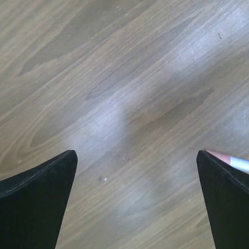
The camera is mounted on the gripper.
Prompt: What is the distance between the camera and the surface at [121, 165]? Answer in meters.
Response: 0.275 meters.

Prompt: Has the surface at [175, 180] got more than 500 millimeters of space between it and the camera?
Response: No.

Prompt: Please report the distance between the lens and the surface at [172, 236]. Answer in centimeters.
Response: 27.9 centimeters.

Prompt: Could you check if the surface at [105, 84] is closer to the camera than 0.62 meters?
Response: Yes.

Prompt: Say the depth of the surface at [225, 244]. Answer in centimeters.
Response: 9.5 centimeters.

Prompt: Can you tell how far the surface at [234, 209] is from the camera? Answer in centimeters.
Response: 8.4 centimeters.

